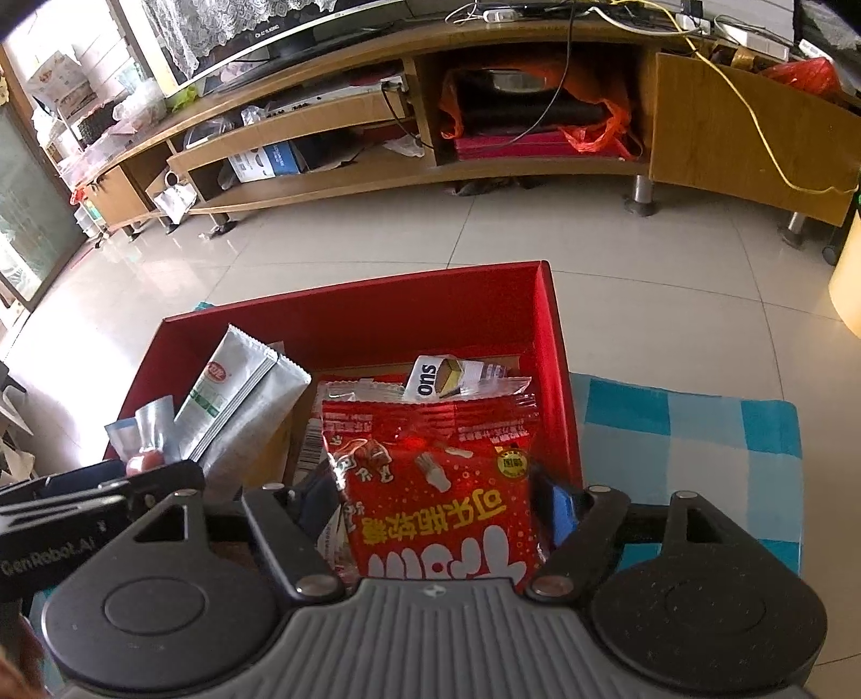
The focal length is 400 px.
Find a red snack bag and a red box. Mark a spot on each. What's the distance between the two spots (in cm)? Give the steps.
Red snack bag: at (431, 479), depth ≈ 12.0 cm
Red box: at (494, 309), depth ≈ 23.5 cm
Offset in the image plane ≈ 7.9 cm
Depth offset = 23.5 - 12.0 = 11.5 cm
Straight-line distance = √(offset in the image plane² + depth offset²) = √(7.9² + 11.5²) = 14.0 cm
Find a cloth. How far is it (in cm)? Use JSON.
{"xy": [647, 442], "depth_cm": 20.7}
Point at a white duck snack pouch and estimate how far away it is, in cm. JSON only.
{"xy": [246, 389], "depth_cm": 20.2}
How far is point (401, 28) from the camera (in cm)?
61.4
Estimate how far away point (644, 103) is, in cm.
50.5
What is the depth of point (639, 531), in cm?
7.9
